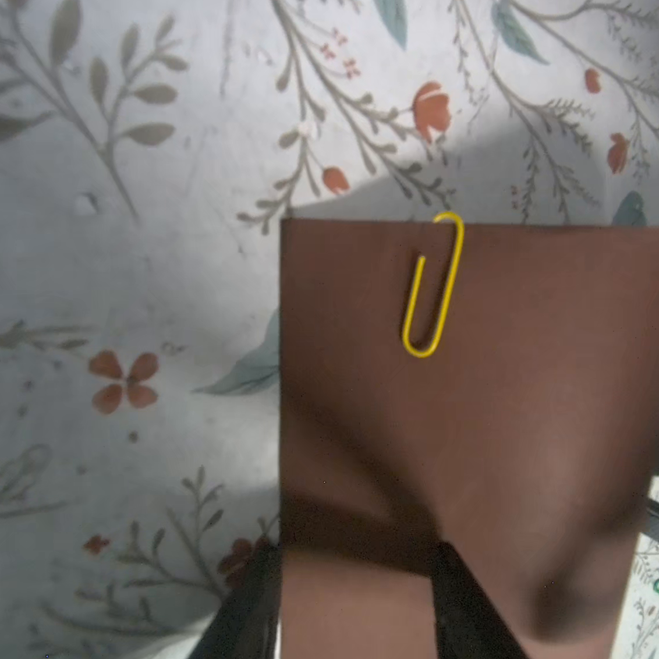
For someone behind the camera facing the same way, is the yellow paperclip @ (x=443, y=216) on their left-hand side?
no
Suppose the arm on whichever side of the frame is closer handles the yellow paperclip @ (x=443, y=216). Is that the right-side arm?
yes
